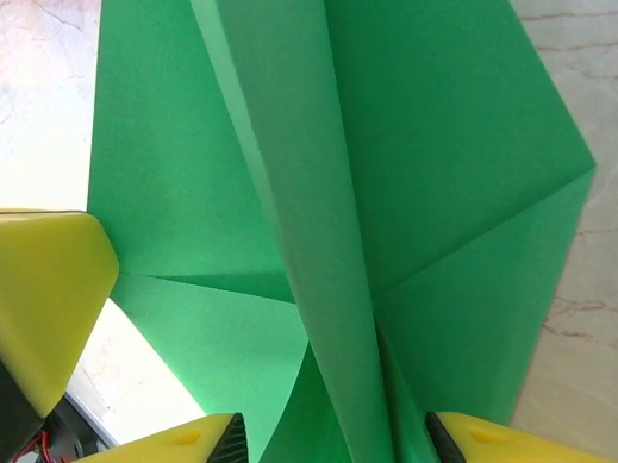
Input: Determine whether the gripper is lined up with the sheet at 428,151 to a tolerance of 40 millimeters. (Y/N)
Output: N
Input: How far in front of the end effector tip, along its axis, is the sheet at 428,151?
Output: around 0.015 meters
